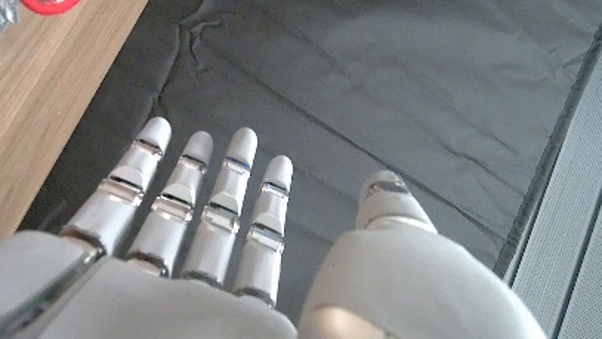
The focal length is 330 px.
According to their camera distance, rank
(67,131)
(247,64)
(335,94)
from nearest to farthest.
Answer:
(67,131), (247,64), (335,94)

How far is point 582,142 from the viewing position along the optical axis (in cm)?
99.5

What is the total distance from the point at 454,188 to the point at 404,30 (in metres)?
0.309

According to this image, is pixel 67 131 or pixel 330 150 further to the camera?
pixel 330 150

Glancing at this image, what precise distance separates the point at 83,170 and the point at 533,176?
90.4 cm

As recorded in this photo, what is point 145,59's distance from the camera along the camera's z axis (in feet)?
1.667

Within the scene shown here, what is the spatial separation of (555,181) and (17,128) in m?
1.128

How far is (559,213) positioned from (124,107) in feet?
3.450

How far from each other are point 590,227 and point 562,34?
0.464 metres

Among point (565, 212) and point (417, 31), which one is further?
point (565, 212)

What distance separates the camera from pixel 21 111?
0.291 meters

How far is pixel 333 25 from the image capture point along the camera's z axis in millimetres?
655

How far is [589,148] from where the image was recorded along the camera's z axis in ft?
3.292

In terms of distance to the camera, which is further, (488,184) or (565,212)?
(565,212)

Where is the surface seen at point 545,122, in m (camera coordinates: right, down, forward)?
(0.521, -0.089, 0.851)

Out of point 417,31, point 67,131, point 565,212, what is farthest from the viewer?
point 565,212

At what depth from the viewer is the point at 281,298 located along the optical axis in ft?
1.874

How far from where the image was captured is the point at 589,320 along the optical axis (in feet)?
3.232

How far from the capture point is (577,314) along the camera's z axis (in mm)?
975

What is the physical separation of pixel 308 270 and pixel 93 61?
1.510 ft

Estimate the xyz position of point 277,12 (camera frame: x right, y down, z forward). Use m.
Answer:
(-0.049, -0.255, 0.611)

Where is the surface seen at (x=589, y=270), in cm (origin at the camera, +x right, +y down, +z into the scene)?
(73.2, 25.0, 99.6)

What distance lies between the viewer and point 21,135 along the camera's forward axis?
0.309 metres
